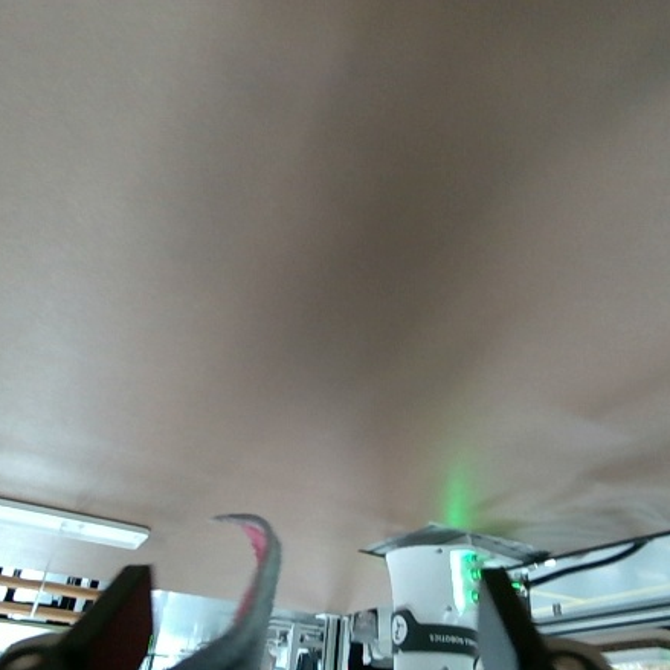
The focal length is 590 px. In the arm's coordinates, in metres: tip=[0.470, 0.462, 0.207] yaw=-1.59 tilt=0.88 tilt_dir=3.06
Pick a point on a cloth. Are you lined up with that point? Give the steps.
Cloth: at (243, 618)
Going straight down, the gripper lands at: (362, 123)
Offset right in the image ≈ -0.022 m
Offset up in the image ≈ -0.007 m
Image right, in the arm's axes = (cos(yaw), sin(yaw)) = (cos(-1.59), sin(-1.59)) = (-0.019, -1.000)
Image up, in the arm's axes = (-sin(yaw), cos(yaw)) = (1.000, -0.019)
Move = offset right * image right + offset up * image up = -0.022 * (-0.019, -1.000) + (-0.007) * (1.000, -0.019) = (-0.007, 0.022) m
Goal = tip + move = (0.470, 0.462) + (-0.007, 0.022) = (0.463, 0.484) m
Length of the move = sqrt((-0.007)^2 + 0.022^2) = 0.023 m
Lined up (within 0.02 m)? 0.023 >= 0.02, so no
